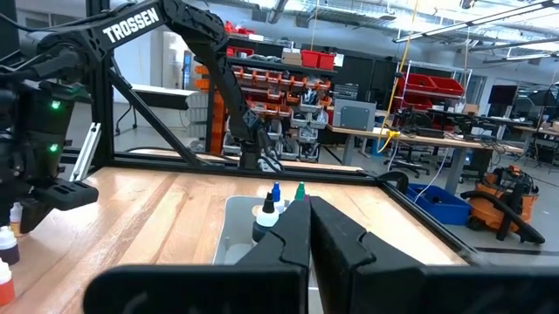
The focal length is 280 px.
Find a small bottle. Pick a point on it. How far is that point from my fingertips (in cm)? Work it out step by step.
Where the fingertips would meet: at (308, 206), depth ≈ 10.9 cm
Small bottle: at (9, 242), depth ≈ 33.6 cm
Forward = object depth − fingertip depth = 33.6 − 10.9 = 22.7 cm
Right of the fingertips ≈ -33.7 cm
Down from the fingertips ≈ 8.2 cm
Straight-line distance = √(forward² + right² + down²) = √(22.7² + (-33.7)² + 8.2²) = 41.5 cm
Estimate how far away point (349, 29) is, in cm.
492.6
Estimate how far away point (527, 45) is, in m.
4.734
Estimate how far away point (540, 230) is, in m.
2.556
